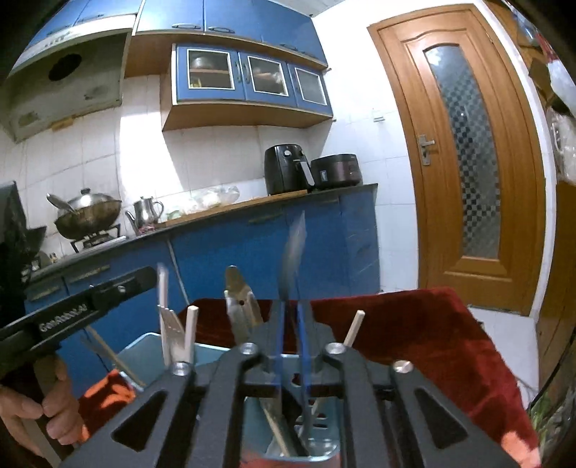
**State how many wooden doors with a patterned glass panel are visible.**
There is one wooden door with a patterned glass panel.

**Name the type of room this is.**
A kitchen.

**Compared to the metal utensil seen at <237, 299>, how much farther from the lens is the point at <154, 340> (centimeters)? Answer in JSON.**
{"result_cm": 3.6}

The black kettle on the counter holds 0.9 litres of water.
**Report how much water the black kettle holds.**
The black kettle holds 0.9 litres of water.

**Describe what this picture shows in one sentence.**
A dark gripper reaches toward a light blue container of utensils in a kitchen with blue cabinets, white tiled walls and a wooden door.

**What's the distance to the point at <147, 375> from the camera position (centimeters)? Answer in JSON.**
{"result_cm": 15.9}

